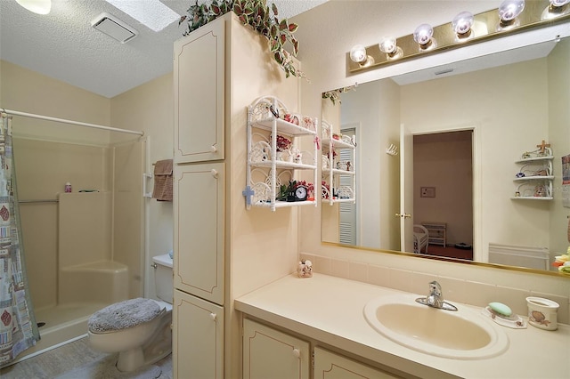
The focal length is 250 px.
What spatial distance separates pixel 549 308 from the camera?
93cm

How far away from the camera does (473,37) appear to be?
44.7 inches

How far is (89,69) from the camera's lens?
8.21 feet

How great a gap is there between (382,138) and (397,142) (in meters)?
0.09

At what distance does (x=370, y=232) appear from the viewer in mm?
1415

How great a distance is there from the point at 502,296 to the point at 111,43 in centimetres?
314

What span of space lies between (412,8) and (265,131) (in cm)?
97

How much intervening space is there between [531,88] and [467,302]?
96 centimetres

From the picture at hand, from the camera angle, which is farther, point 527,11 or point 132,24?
point 132,24

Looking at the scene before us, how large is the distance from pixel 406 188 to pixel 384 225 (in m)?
0.23

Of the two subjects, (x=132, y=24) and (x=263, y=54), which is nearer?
(x=263, y=54)

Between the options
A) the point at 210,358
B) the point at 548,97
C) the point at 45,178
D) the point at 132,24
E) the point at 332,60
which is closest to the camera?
the point at 548,97

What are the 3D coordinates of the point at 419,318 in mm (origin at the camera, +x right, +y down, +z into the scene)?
(596, 572, 1112)

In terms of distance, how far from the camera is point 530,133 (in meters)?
1.04

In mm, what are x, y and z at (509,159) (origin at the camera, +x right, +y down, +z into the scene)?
(971, -129, 1080)

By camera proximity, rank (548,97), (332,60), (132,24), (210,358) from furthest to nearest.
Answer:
(132,24), (332,60), (210,358), (548,97)

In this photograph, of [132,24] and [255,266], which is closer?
[255,266]

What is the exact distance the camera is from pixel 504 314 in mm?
983

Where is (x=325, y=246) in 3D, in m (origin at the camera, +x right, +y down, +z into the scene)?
(0.25, 0.36, 1.57)

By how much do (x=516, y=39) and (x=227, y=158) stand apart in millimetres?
1359

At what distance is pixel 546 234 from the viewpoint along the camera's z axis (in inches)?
40.3

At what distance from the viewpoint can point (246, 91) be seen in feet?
4.10

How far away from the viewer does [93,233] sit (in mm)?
2936
